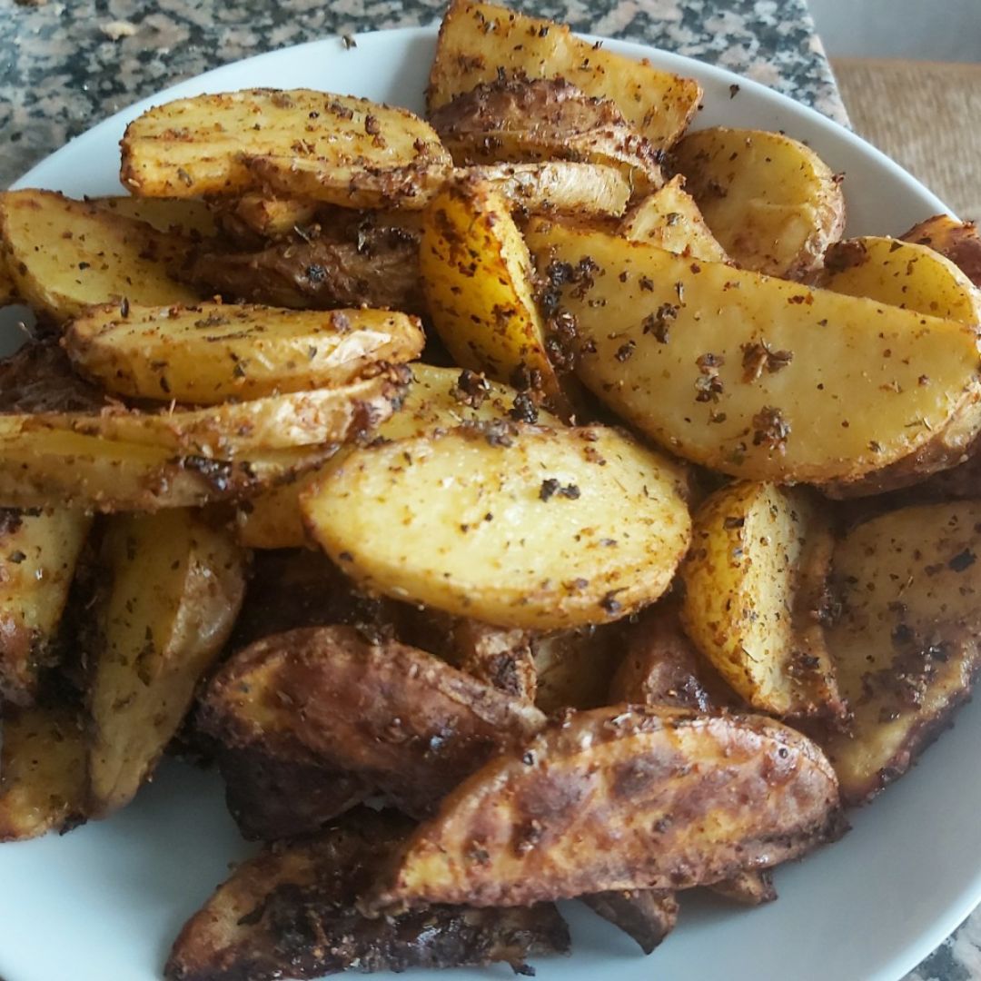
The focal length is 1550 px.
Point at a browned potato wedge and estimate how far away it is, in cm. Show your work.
Position in the image: (625, 807)
Endpoints: (370, 897), (833, 772)
Size in pixels = sqrt((833 - 370)**2 + (897 - 772)**2) = 480 px
True size ~ 8.2 cm
Depth = focal length * true size / size in pixels = 1550 * 8.2 / 480 = 26.5 cm
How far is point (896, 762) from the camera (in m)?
0.296
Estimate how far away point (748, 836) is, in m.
0.280
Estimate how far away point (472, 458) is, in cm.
28.0
